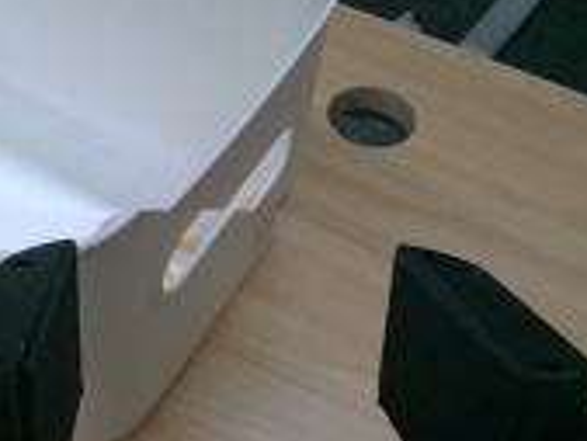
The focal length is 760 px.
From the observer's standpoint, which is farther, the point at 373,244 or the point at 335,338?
the point at 373,244

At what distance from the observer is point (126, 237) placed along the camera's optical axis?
19.1 cm

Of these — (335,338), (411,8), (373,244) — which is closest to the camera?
(335,338)

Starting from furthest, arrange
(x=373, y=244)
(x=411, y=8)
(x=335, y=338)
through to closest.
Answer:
(x=411, y=8) → (x=373, y=244) → (x=335, y=338)

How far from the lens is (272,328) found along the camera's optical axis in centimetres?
34.4

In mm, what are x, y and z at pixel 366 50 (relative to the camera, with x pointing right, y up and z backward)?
(41, 101, -475)

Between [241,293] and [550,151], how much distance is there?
191 mm

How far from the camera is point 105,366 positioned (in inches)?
9.30

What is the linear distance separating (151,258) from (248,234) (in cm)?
10.0

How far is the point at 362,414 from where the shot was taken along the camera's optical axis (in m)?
0.32

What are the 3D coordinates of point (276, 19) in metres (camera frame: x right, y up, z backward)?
(-0.008, 0.081, -0.314)

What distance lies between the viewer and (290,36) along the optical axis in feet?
1.03

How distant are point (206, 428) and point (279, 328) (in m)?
0.06

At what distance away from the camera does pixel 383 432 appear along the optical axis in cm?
31.8

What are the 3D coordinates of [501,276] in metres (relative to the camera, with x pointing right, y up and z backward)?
(0.096, -0.027, -0.377)

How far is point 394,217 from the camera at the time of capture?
1.288ft

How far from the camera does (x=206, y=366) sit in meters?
0.33

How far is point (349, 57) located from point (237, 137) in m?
0.25

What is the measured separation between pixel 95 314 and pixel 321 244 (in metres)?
0.18

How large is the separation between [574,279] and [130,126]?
232 millimetres

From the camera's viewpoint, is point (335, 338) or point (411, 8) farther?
point (411, 8)

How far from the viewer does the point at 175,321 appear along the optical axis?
269 millimetres
